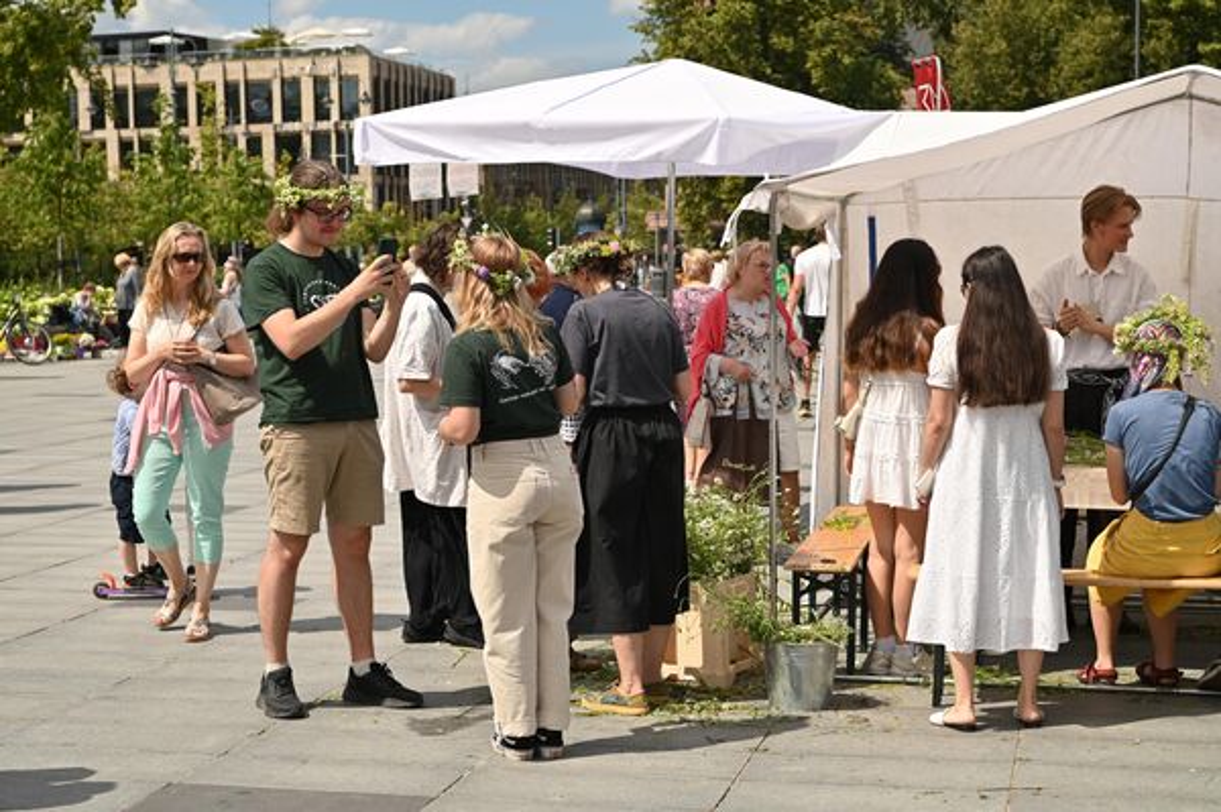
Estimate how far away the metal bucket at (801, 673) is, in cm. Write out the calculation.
Edges: (766, 677), (834, 677)
Actual size ≈ 27.0 cm
Size in the image = 834 − 766 = 68 px
Focal length ≈ 1960 px
Distance from the camera = focal length × actual size / size in the image = 1960 × 27.0 / 68 = 778.2 cm
